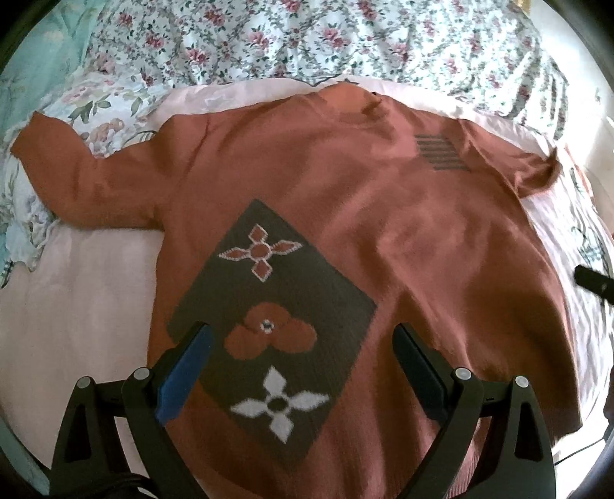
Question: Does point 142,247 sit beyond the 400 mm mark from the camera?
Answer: no

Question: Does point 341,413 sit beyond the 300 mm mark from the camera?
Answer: no

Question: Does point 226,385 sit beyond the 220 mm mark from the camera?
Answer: no

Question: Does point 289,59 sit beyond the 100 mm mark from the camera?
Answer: yes

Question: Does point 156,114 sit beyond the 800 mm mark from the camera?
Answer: no

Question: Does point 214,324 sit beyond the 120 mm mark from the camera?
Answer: yes

